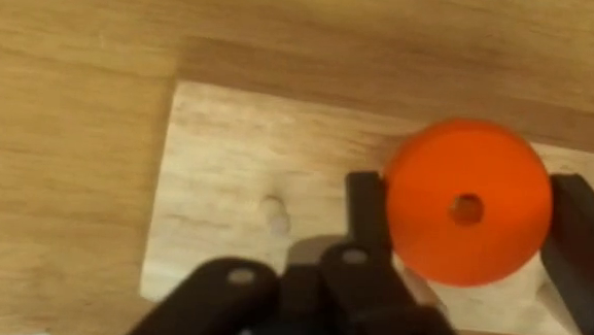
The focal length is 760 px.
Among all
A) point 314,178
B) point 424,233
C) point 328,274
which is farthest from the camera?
point 314,178

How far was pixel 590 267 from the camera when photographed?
14.0 centimetres

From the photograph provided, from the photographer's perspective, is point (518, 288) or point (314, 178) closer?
point (314, 178)

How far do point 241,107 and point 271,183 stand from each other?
0.020 metres

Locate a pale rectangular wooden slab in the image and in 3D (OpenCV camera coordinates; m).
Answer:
(220, 163), at (-0.017, -0.001, 0.173)

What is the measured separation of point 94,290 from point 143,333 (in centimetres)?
8.7

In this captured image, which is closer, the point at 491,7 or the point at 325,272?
the point at 325,272

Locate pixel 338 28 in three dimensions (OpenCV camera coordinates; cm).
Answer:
(1.0, -3.4, 18.0)

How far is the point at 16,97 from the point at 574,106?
0.140 m

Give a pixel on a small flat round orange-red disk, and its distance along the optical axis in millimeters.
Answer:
(457, 173), 157 millimeters

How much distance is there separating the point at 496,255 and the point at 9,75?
113 mm

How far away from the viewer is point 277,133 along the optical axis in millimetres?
174

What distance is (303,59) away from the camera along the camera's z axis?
181mm

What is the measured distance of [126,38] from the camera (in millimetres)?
172

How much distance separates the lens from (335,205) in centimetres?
18.1

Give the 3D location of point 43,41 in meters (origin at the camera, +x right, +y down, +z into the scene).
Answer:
(-0.056, -0.028, 0.169)

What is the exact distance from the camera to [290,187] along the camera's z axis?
0.585 feet

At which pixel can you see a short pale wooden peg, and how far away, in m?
(277, 215), 0.177 m

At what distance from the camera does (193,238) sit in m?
0.178

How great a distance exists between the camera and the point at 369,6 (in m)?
0.180
